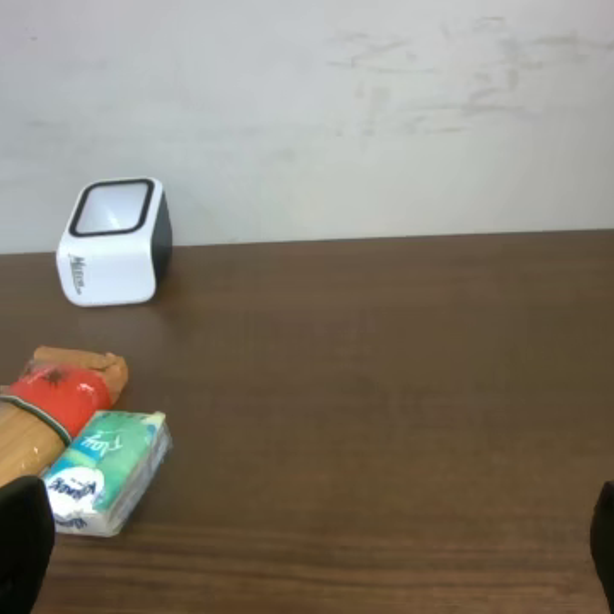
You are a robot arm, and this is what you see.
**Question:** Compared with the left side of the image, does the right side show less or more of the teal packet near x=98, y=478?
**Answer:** Less.

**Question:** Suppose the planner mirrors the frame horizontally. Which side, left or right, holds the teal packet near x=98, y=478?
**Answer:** Right.

